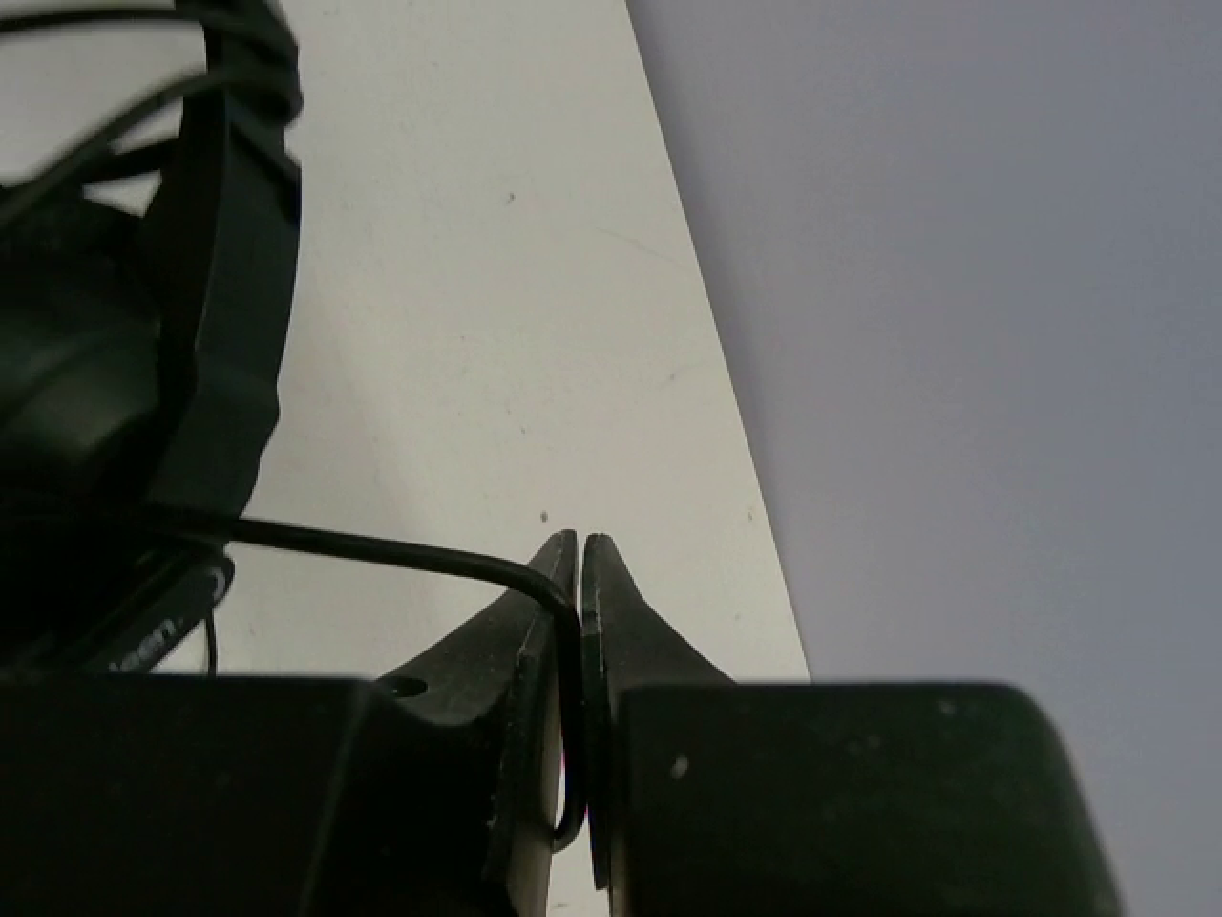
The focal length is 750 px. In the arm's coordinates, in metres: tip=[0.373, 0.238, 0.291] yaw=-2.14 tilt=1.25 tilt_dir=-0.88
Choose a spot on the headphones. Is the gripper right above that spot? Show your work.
Headphones: pixel (115, 325)
Spot straight below the gripper: (205, 603)
Offset right in the picture ≈ -0.082 m
Offset up in the picture ≈ 0.028 m
Picture right, in the arm's axes = (cos(yaw), sin(yaw)) = (cos(-2.14), sin(-2.14)) = (-0.539, -0.842)
Picture up, in the arm's axes = (-sin(yaw), cos(yaw)) = (0.842, -0.539)
Move = offset right × picture right + offset up × picture up = -0.082 × (-0.539, -0.842) + 0.028 × (0.842, -0.539) = (0.068, 0.054) m
New position = tip + move = (0.373, 0.238) + (0.068, 0.054) = (0.441, 0.292) m
Length of the move = √(0.068² + 0.054²) = 0.087 m
Lined up (within 0.02 m)? 0.087 ≥ 0.02, so no
